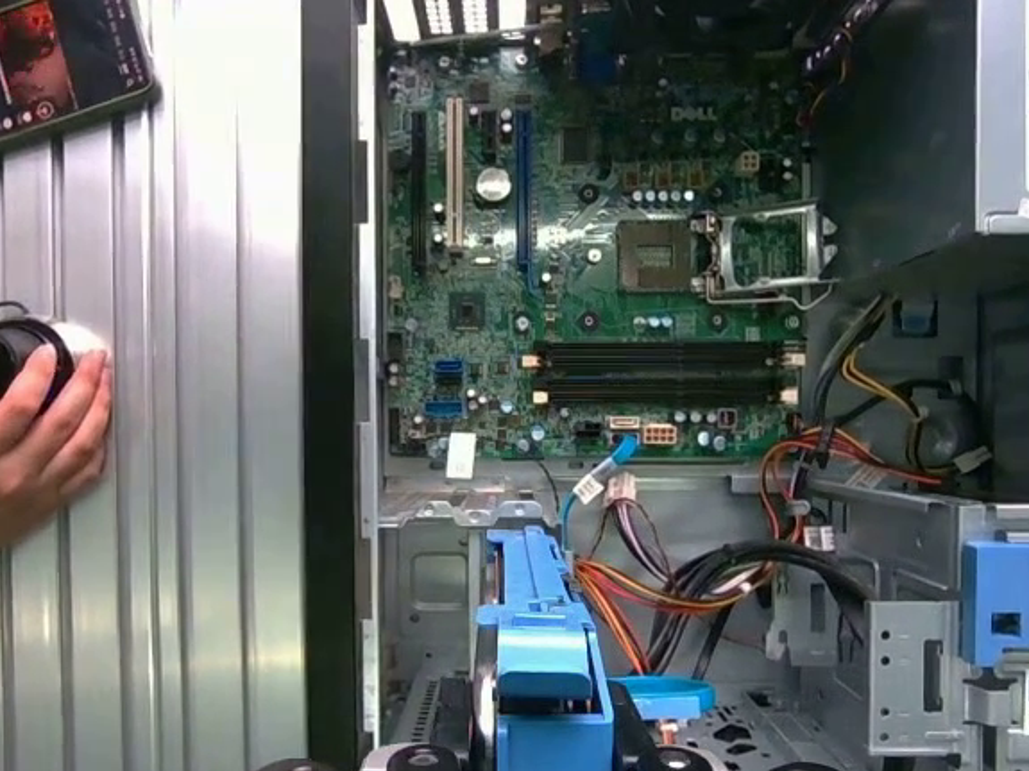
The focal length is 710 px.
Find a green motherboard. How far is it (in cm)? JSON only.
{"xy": [600, 271], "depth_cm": 41.4}
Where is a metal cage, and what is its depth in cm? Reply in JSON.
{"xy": [913, 625], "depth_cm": 26.9}
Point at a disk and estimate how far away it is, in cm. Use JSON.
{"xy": [539, 664], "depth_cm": 12.8}
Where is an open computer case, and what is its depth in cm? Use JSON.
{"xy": [331, 356], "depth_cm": 26.5}
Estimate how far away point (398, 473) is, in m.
0.425
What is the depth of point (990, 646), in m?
0.260
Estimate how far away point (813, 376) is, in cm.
41.5
